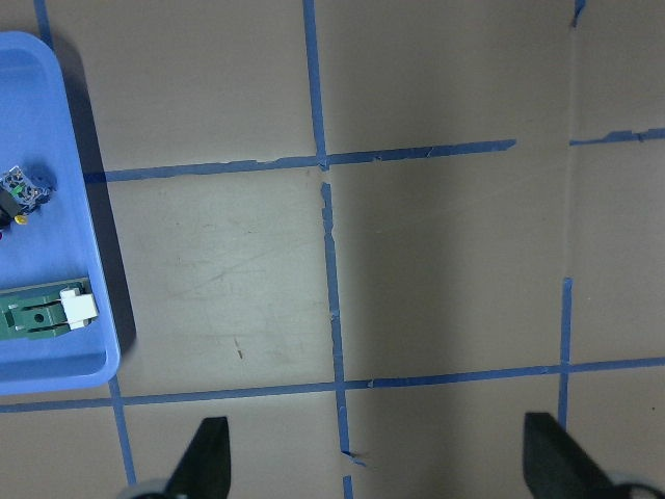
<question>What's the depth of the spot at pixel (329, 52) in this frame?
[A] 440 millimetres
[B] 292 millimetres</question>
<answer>A</answer>
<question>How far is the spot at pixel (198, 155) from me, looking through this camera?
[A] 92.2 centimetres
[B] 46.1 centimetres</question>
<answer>B</answer>
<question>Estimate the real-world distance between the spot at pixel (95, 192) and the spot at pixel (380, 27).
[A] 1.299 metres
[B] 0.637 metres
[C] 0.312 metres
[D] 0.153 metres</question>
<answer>C</answer>
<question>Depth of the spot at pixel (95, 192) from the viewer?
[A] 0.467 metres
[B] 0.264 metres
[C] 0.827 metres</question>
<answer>A</answer>
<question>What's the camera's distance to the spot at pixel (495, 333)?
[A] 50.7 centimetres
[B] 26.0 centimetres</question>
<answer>A</answer>
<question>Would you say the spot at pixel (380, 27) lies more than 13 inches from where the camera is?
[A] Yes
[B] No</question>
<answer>A</answer>
